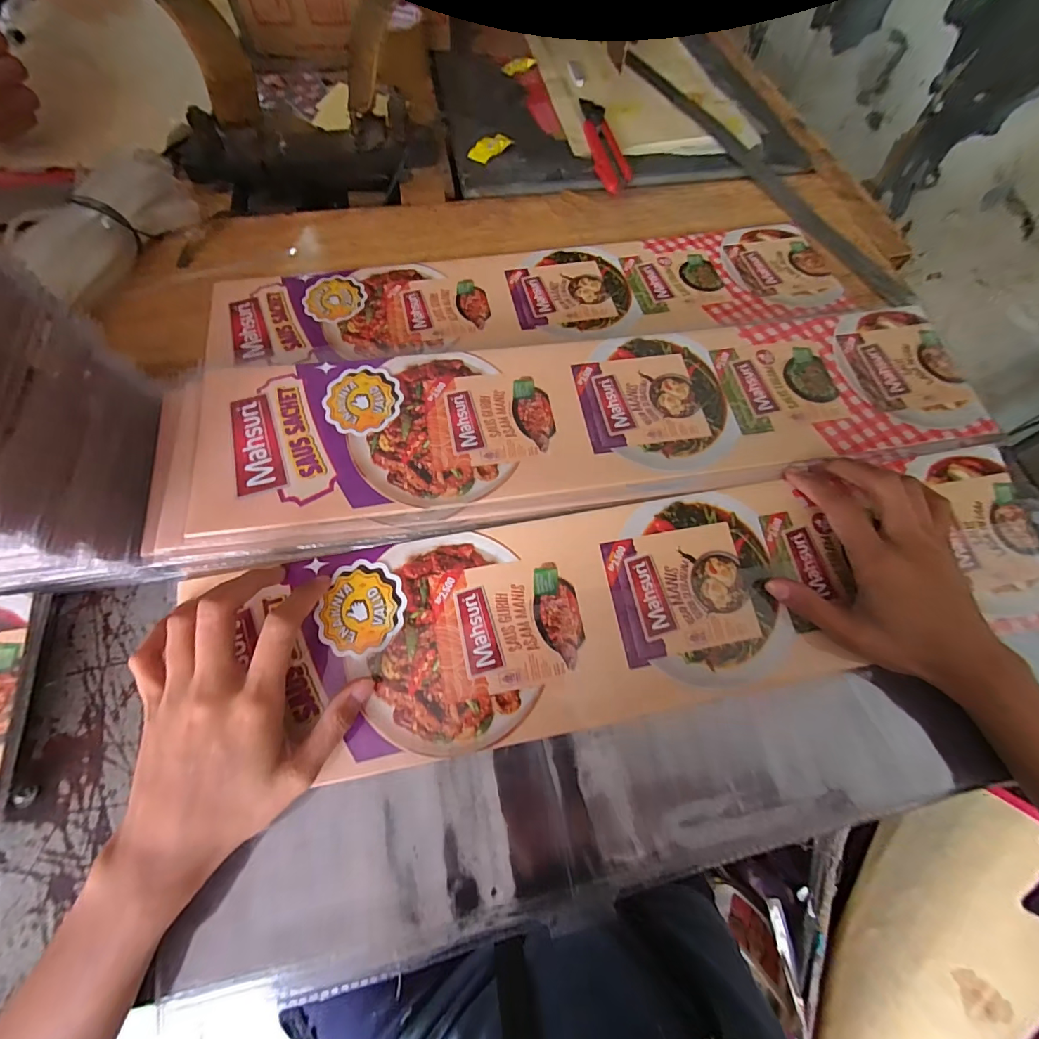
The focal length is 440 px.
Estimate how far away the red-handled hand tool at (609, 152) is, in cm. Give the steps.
Edges: (580, 100), (623, 189)
Actual size across the view ≈ 11.0 cm
Size in pixels = √((623 − 580)² + (189 − 100)²) = 99 px
Depth = focal length × actual size / size in pixels = 440 × 11.0 / 99 = 48.9 cm
